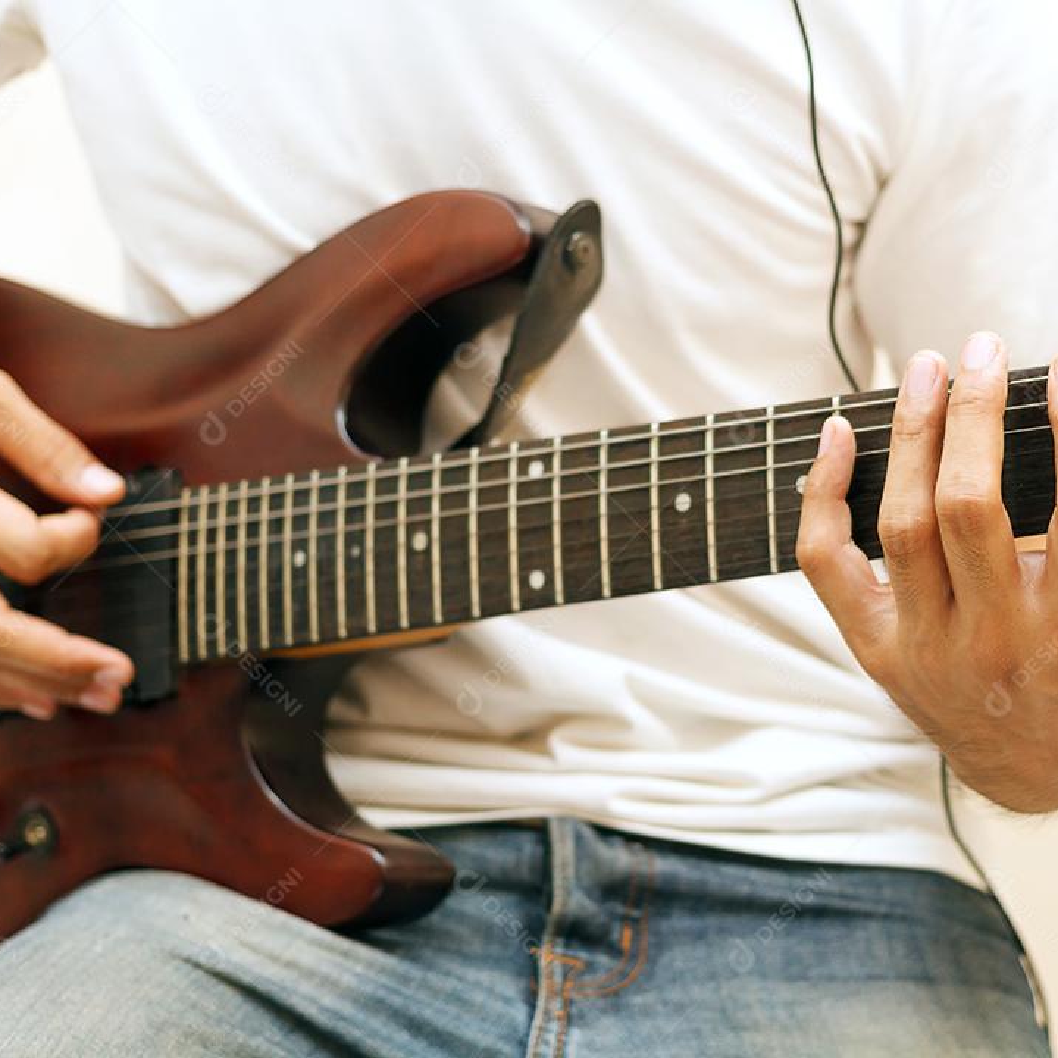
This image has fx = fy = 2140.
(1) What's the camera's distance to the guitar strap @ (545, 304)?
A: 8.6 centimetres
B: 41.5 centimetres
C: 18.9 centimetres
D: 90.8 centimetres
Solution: D
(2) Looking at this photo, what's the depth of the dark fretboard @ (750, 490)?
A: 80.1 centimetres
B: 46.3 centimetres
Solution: A
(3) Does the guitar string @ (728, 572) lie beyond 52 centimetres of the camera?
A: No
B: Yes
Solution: B
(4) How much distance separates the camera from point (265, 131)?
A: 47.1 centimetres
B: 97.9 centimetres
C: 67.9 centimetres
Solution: B
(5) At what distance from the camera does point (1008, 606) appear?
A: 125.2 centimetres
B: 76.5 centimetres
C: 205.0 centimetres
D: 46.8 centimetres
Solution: B
